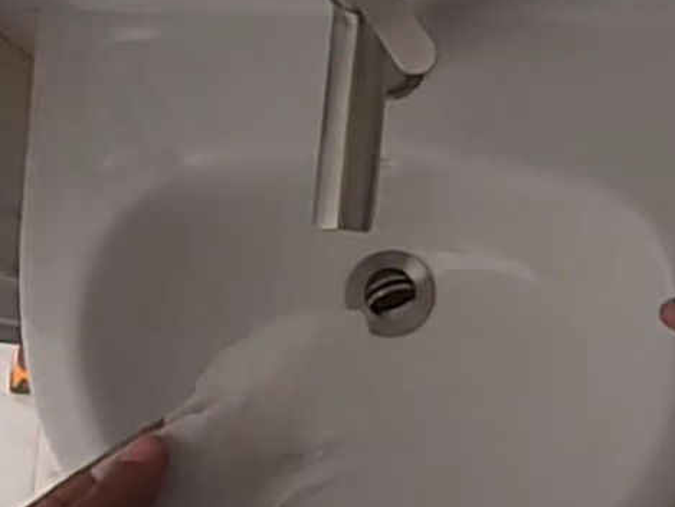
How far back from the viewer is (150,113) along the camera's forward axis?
24.06 inches

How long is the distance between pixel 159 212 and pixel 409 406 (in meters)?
0.229

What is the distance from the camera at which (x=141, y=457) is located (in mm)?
405

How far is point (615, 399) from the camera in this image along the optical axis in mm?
583

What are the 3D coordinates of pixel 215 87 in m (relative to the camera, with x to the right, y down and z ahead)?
(-0.073, -0.101, 0.623)

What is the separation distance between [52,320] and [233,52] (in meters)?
0.191

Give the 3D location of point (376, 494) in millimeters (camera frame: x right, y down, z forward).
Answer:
(29, 172, 746)

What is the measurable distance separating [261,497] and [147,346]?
21.2cm

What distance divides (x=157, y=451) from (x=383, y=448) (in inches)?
14.00

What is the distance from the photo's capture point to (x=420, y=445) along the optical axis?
72.7 centimetres

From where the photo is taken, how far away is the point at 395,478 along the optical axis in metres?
0.734

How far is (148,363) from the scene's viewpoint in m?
0.631

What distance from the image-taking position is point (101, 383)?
618mm

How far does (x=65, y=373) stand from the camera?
0.613m

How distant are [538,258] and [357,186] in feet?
0.776

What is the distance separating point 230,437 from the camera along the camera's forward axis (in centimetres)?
41.9

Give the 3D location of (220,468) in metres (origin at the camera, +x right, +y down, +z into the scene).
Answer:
(-0.046, 0.086, 0.421)
